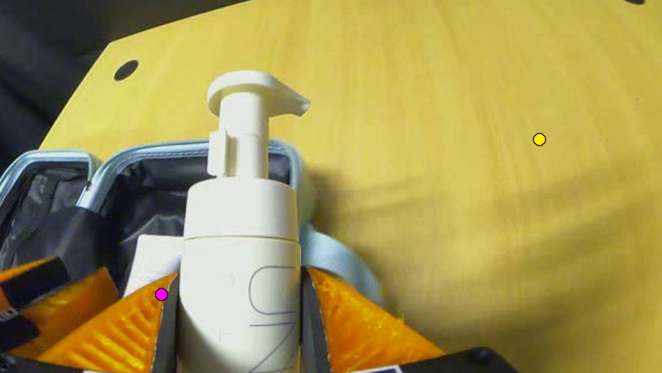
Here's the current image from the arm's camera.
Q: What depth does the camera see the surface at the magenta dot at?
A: ~12.0 cm
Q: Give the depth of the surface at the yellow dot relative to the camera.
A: ~31.9 cm
